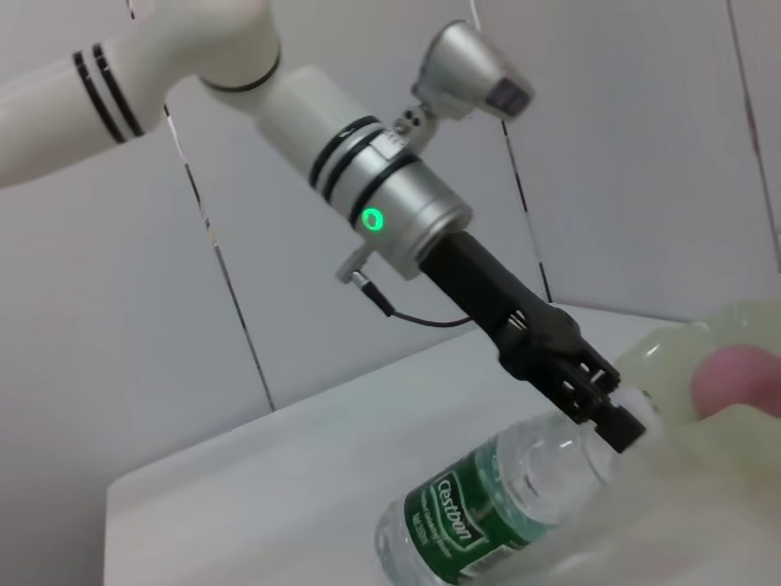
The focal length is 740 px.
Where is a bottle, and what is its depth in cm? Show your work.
Position in the image: (532, 476)
Endpoints: (464, 458), (523, 547)
Size in pixels = sqrt((523 - 464)^2 + (547 - 458)^2) = 107 px
True size: about 5.6 cm
Depth = focal length * true size / size in pixels = 740 * 5.6 / 107 = 38.7 cm
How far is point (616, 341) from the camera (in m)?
0.790
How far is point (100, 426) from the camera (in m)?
0.859
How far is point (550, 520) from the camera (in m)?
0.389
